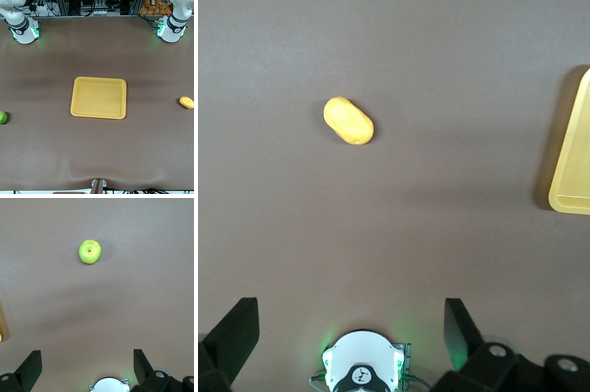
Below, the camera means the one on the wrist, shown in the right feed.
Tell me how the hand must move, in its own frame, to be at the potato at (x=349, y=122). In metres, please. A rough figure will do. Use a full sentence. Getting the fingertips onto the potato at (x=349, y=122) requires moving 0.03 meters to the left, 0.15 meters up and 0.35 meters forward.
